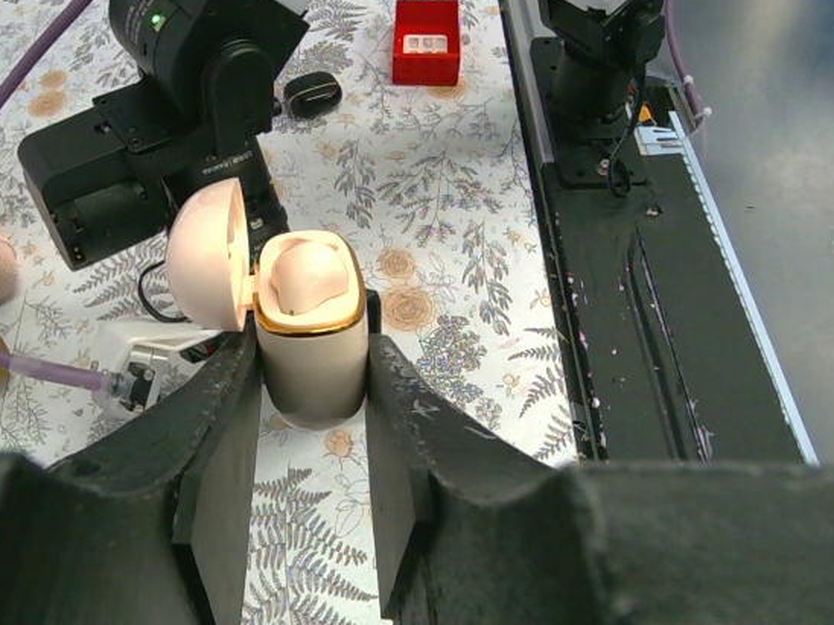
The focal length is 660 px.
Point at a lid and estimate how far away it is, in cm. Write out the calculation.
Pixel: (207, 251)
Opposite edges: (201, 190), (214, 327)
Size in pixels = √((214 − 201)² + (327 − 190)²) = 138 px
Physical size ≈ 2.7 cm
Depth = focal length × physical size / size in pixels = 660 × 2.7 / 138 = 12.9 cm
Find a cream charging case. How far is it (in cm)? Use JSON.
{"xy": [311, 336], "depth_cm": 12.1}
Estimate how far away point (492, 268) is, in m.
0.510
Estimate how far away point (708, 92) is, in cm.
60.5
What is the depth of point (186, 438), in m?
0.085
